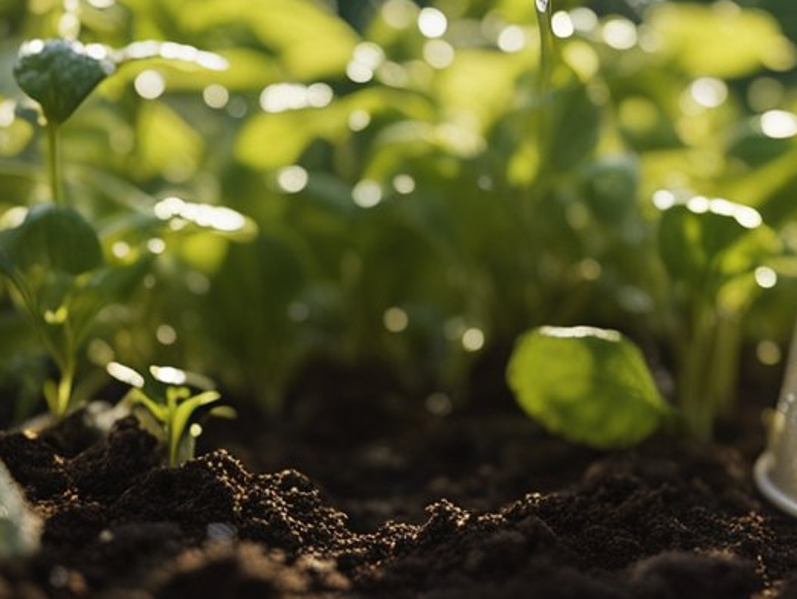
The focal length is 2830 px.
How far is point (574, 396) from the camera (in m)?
0.910
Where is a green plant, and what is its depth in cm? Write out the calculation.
Location: (64, 237)
Edges: (61, 414), (103, 48)
Apparent size = √((103 − 61)² + (414 − 48)²) = 368 px
True size ≈ 11.0 cm
Depth = focal length × true size / apparent size = 2830 × 11.0 / 368 = 84.6 cm
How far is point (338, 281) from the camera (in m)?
1.059
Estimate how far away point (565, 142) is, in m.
1.007
